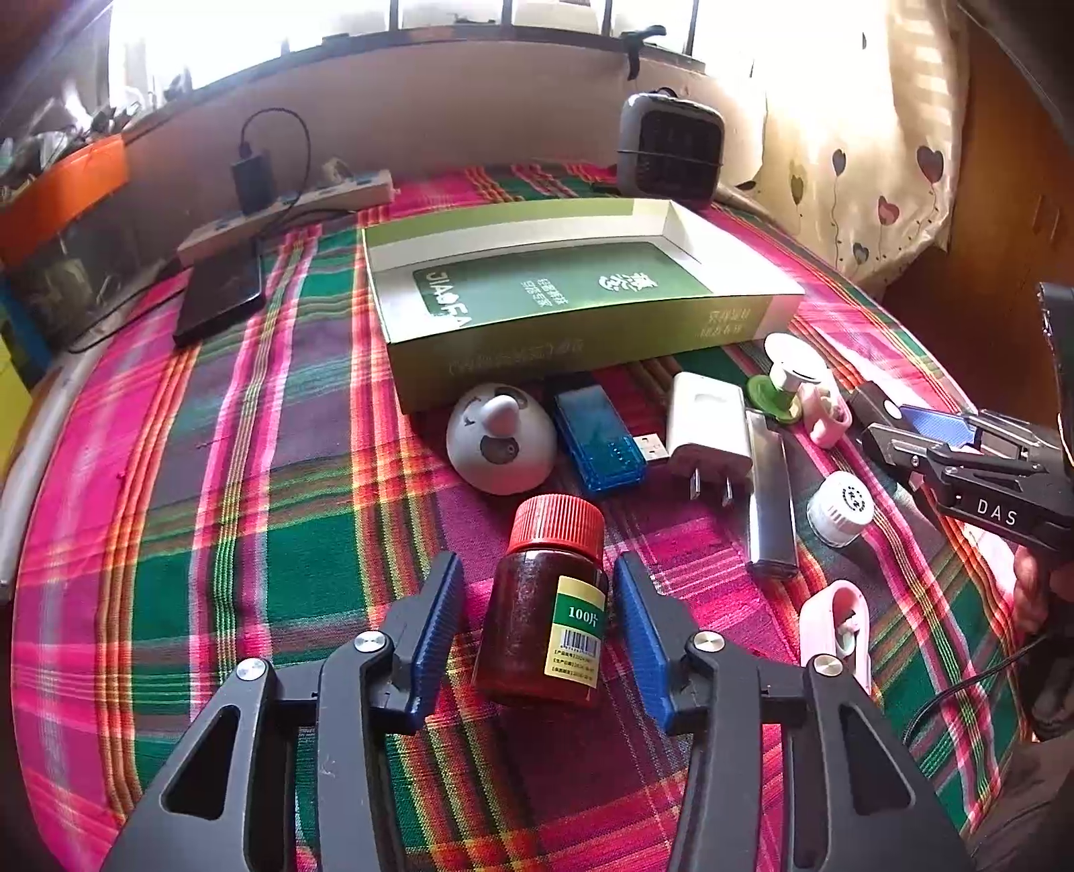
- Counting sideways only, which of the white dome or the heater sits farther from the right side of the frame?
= the white dome
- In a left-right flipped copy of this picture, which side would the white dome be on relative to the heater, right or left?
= right
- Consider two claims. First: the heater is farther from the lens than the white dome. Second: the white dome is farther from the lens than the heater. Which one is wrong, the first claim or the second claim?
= the second claim
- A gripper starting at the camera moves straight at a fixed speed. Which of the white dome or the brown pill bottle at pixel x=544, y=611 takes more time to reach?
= the white dome
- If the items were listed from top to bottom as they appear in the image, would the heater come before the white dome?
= yes
